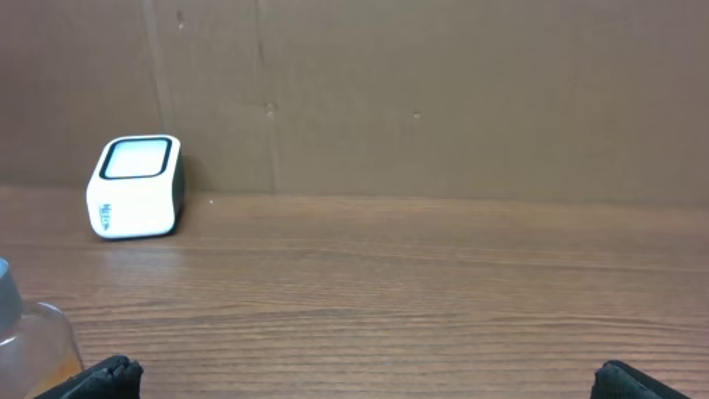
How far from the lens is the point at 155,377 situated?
1.101ft

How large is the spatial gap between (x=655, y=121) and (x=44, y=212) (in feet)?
2.60

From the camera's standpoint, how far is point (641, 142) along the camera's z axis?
0.57m

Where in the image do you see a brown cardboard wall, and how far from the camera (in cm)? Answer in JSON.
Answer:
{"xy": [492, 77], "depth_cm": 56.2}

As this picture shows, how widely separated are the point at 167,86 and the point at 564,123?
52.0 centimetres

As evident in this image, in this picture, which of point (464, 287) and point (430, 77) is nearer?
point (464, 287)

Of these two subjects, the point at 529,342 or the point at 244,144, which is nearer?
the point at 529,342

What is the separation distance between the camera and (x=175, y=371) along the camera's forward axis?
0.34 m

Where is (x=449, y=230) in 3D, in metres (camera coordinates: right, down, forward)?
(0.114, 0.037, 0.538)

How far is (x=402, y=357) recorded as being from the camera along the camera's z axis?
347 millimetres

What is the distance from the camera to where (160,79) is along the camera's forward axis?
1.997ft

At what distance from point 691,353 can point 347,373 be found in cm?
27.4

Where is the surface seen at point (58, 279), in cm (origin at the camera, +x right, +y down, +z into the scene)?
(-29.3, 7.9, 45.9)

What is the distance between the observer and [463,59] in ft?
1.83

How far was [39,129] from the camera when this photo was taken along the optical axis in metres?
0.66

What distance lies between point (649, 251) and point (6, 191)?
84.8 centimetres

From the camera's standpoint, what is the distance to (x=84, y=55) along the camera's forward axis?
608 mm

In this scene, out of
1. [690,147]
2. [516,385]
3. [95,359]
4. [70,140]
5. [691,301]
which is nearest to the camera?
[516,385]
